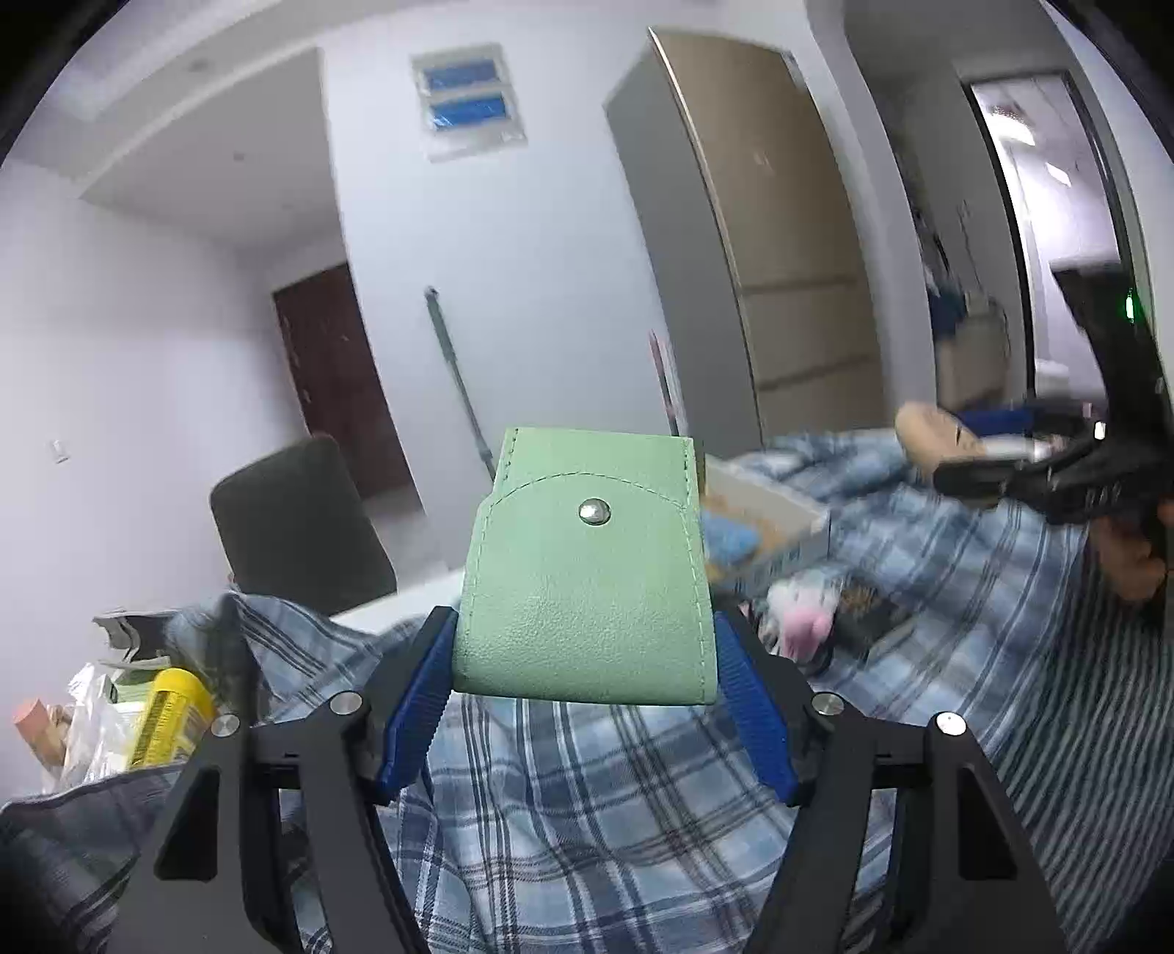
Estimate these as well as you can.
(1) Exceeds 30 millimetres in width: the green snap pouch? (Y/N)
Solution: Y.
(2) Guess how far the cardboard box is from the lens.
Solution: That's 319 millimetres.
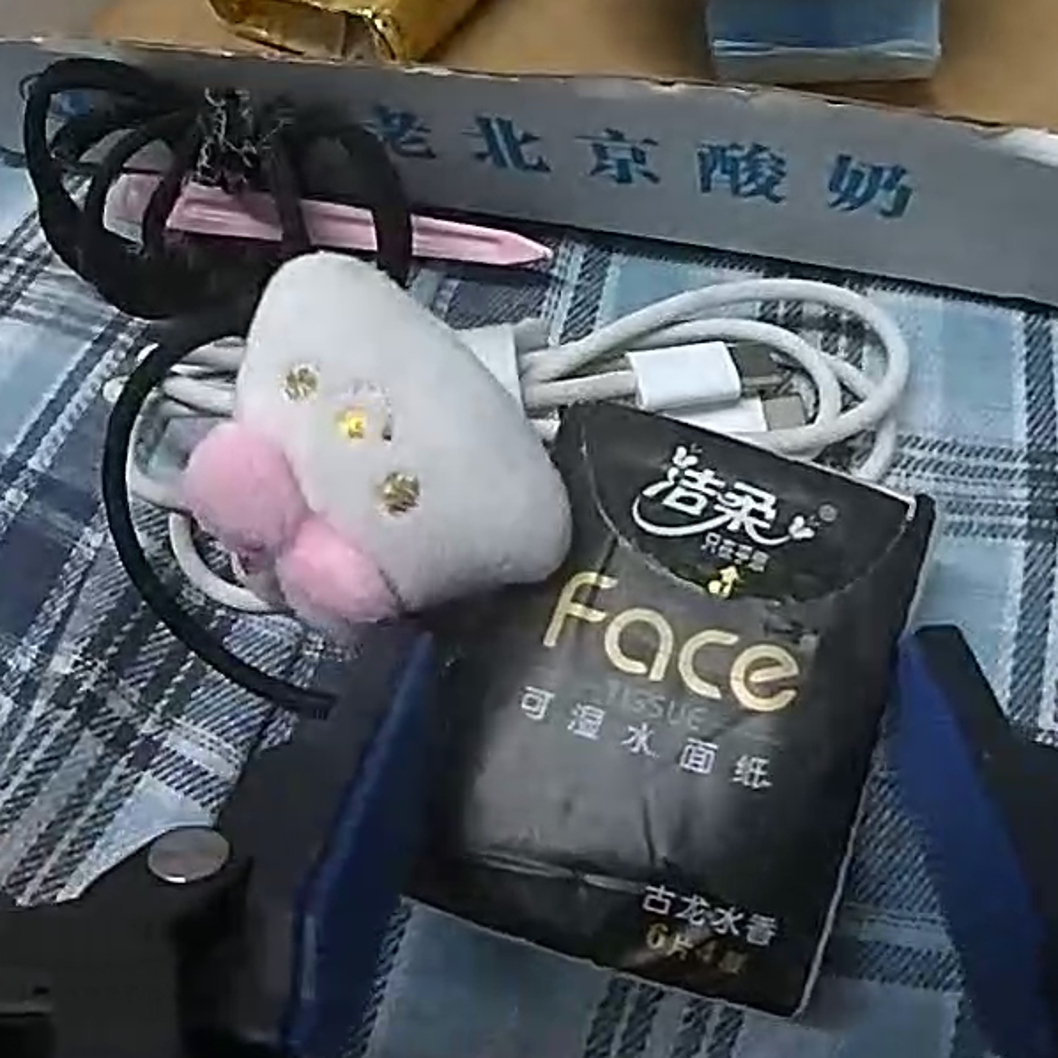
(3) Exceeds 100 millimetres in width: the dark Face packet? (Y/N)
Solution: N.
(4) Guess how far the box located at <1018, 172> is from the lens.
Solution: That's 144 millimetres.
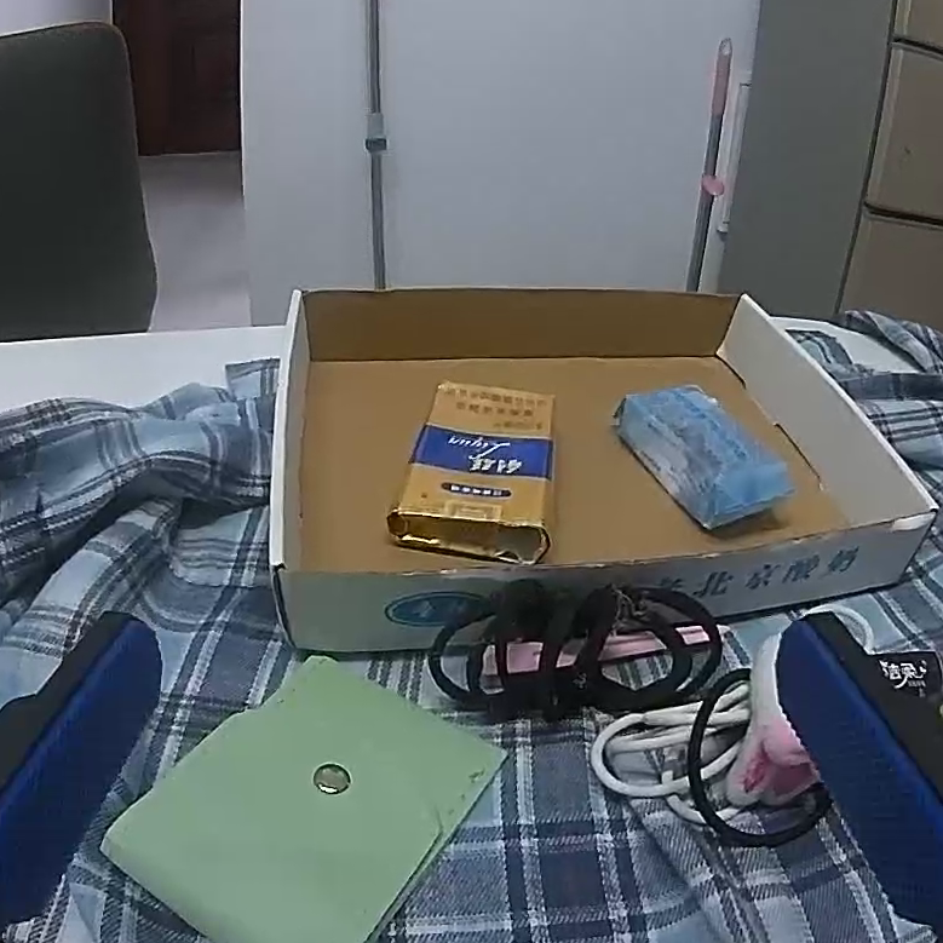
(5) Exceeds 100 millimetres in width: the blue tissue pack? (Y/N)
Solution: N.
(6) Guess how far the blue tissue pack is from the lens.
Solution: That's 297 millimetres.
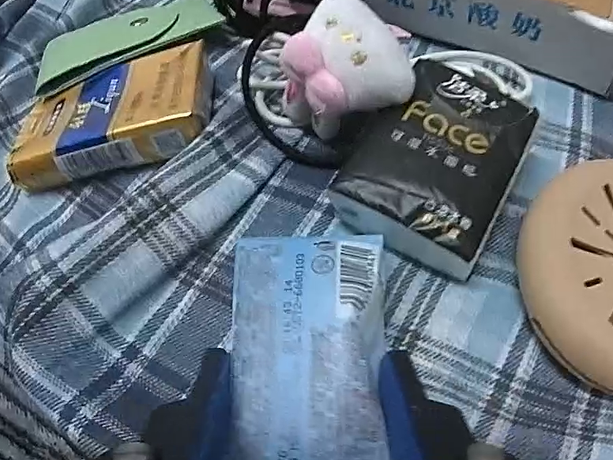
(7) Exceeds 60 millimetres in width: the black Face tissue pack? (Y/N)
Solution: N.
(8) Guess how far the small pink-and-white plush is from the lens.
Solution: That's 147 millimetres.
